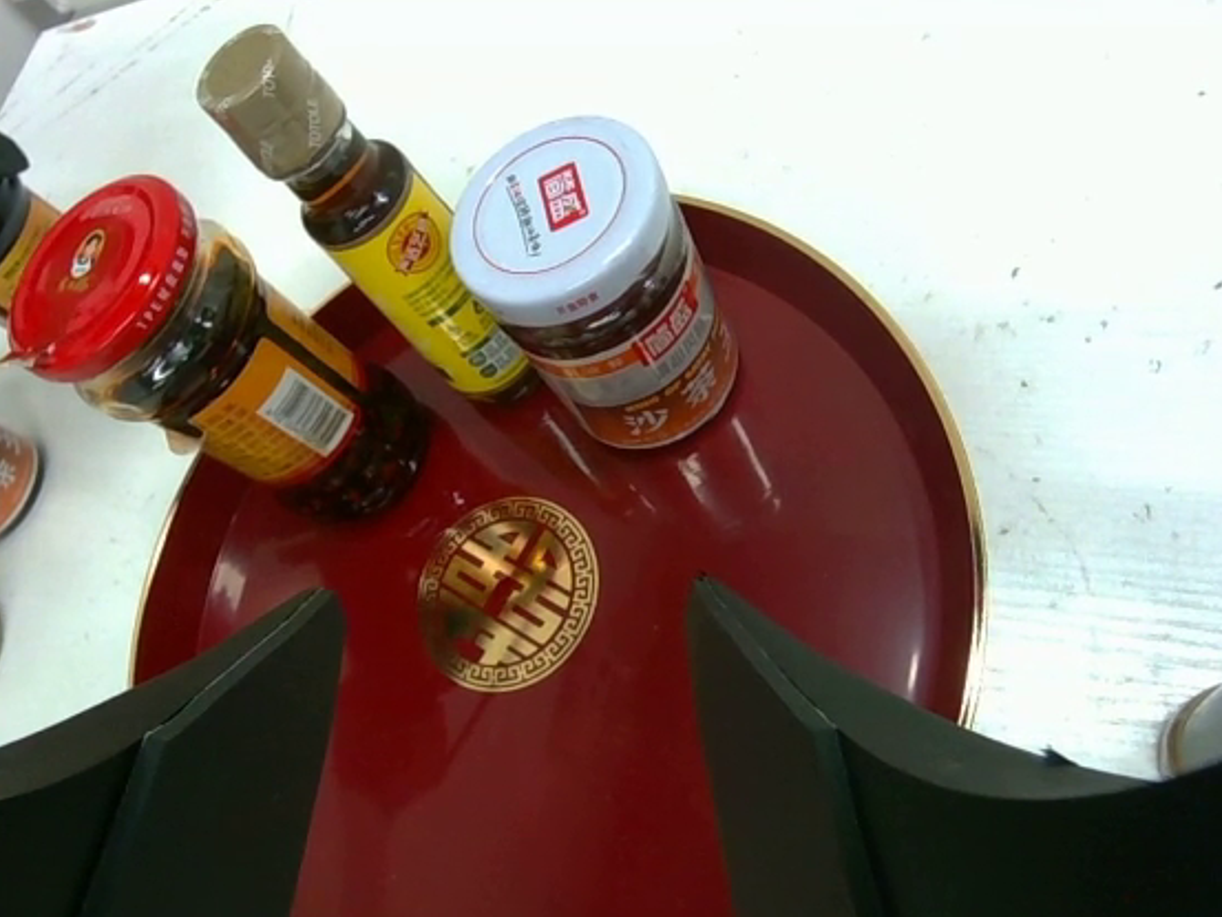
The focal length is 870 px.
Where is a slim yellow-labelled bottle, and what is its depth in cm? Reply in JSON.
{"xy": [363, 195], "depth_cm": 24.4}
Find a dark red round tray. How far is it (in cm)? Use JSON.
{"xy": [825, 595], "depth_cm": 25.9}
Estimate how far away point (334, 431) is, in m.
0.297
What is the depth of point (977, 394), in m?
0.265
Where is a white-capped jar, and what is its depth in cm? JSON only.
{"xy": [582, 264], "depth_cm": 22.0}
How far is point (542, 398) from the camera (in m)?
0.330
